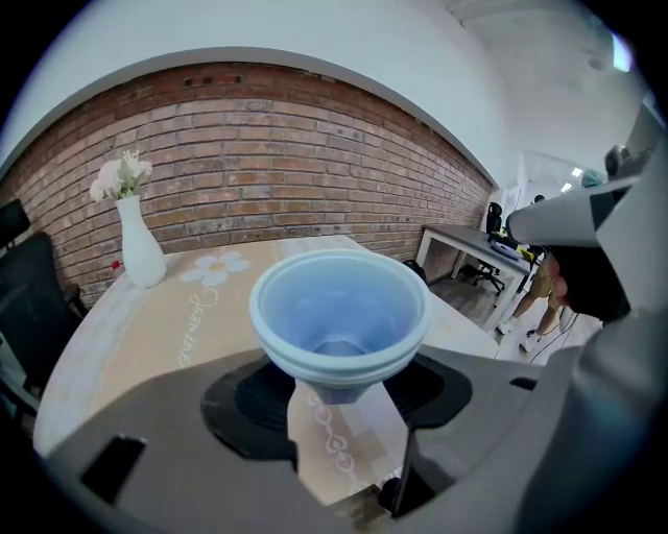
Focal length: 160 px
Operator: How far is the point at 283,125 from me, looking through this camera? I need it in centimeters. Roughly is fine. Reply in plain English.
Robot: The camera is separated from the point at 283,125 by 49 cm.
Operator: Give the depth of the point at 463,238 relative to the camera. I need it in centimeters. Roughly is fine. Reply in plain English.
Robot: The point at 463,238 has a depth from the camera of 94 cm.
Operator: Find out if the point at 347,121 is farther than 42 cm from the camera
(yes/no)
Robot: yes
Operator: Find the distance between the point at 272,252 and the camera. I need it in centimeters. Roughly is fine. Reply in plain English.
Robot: The point at 272,252 sits 45 cm from the camera.
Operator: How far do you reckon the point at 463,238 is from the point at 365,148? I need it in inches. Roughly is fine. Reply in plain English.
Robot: The distance from the point at 463,238 to the point at 365,148 is 35 in.
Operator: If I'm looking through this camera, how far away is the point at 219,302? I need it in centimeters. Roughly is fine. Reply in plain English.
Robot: The depth of the point at 219,302 is 25 cm.
